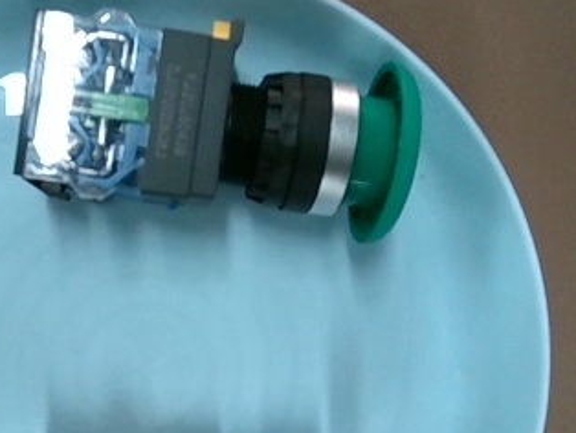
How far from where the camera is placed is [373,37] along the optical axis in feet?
0.518

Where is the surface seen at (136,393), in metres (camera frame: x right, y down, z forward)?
(-0.036, 0.042, 0.165)

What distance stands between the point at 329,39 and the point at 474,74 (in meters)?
0.043

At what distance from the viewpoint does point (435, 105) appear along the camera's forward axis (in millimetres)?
163

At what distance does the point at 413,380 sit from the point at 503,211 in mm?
46

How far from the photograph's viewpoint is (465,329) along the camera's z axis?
0.178 meters

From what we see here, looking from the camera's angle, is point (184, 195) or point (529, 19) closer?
point (184, 195)

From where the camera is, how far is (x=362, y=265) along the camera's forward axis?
175 mm

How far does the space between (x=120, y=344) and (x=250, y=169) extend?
5.3cm

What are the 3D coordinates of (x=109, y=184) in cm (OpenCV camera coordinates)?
(-3.6, -0.6, 13.9)

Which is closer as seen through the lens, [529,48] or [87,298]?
[87,298]

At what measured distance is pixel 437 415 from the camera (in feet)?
0.589

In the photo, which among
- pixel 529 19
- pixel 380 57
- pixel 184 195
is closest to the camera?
pixel 184 195

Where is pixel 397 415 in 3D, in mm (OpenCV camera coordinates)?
(27, 50, 178)

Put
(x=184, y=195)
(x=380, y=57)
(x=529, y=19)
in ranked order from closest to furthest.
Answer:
(x=184, y=195), (x=380, y=57), (x=529, y=19)

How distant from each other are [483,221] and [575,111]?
4.2cm

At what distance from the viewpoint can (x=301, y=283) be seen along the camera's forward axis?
0.565ft

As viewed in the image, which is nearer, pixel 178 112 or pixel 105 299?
pixel 178 112

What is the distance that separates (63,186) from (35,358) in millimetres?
45

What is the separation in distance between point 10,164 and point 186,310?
0.175 feet

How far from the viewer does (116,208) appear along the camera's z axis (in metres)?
0.163

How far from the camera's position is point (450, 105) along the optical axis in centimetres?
16.2

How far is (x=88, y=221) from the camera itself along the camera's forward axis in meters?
0.162
